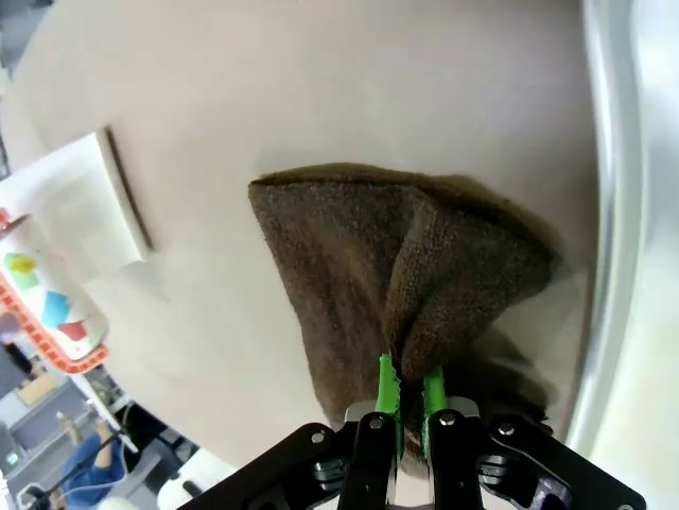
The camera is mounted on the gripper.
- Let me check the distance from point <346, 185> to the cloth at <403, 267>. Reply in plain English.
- Just about 1.5 inches.
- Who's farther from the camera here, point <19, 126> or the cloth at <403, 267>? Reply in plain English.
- Point <19, 126> is more distant.
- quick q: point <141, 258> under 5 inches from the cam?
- No
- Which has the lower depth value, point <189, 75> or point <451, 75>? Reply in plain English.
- Point <451, 75> is in front.
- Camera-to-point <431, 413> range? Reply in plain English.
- The depth is 4.2 inches.
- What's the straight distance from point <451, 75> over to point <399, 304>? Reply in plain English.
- About 3.1 inches apart.
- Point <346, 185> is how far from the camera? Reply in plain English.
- I'd say 5.5 inches.
